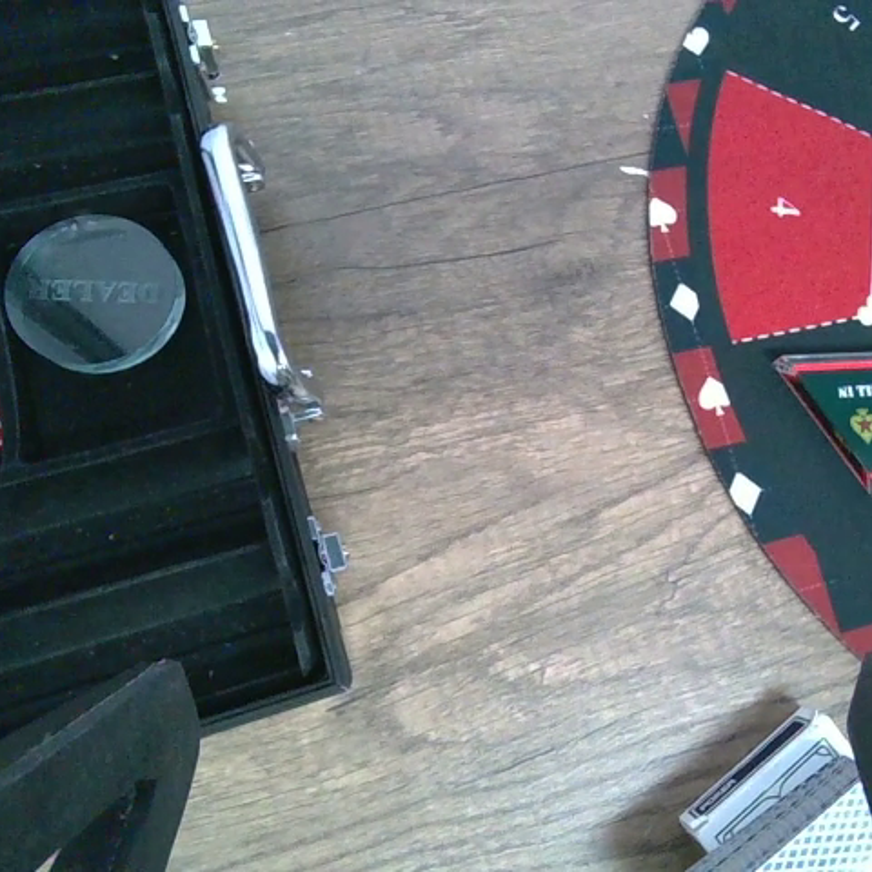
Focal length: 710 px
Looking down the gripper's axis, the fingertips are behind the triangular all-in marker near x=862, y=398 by 207 mm.
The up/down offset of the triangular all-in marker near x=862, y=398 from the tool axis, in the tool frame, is 37 mm down.
